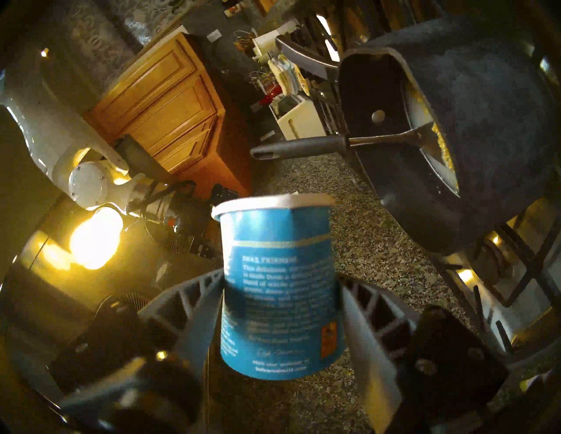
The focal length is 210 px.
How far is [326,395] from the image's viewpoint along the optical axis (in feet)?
1.263

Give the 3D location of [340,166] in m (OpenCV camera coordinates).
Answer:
(0.249, -0.208, 0.855)

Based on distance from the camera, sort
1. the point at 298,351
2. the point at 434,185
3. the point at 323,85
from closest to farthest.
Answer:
the point at 298,351 < the point at 434,185 < the point at 323,85

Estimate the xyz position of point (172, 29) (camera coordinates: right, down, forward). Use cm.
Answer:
(-87.4, -153.7, 141.7)

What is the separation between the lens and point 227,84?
176.2cm

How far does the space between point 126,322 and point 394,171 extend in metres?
0.232

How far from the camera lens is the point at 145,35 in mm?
1520

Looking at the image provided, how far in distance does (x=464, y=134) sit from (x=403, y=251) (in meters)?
0.515

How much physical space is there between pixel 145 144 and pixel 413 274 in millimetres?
1817

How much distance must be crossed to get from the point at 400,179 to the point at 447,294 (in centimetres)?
36.7

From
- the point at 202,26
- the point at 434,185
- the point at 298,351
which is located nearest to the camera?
the point at 298,351

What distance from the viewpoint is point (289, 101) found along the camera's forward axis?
40.39 inches

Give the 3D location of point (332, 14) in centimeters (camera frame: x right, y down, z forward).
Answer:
(7.9, -30.5, 26.5)

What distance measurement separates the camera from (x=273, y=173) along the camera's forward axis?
107.2 cm

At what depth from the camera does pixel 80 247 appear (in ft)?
1.324

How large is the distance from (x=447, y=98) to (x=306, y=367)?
0.124 m

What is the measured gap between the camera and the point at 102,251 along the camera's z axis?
452 millimetres

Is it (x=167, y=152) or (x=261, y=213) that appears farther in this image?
(x=167, y=152)

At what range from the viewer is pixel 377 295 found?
3.34 inches

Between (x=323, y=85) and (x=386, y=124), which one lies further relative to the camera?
(x=323, y=85)

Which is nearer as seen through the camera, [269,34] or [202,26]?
[269,34]

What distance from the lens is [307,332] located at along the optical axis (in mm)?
87

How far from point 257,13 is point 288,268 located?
155.7 centimetres
